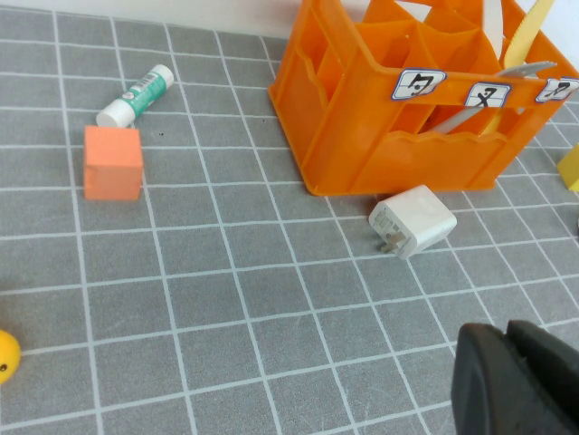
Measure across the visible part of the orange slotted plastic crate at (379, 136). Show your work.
True span ≈ 21.2 cm
Edges: (270, 97), (536, 97)
Span in the image = 536 − 270 = 266 px
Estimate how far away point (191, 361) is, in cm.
31.8
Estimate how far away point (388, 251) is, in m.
0.416
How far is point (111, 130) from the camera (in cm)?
36.2
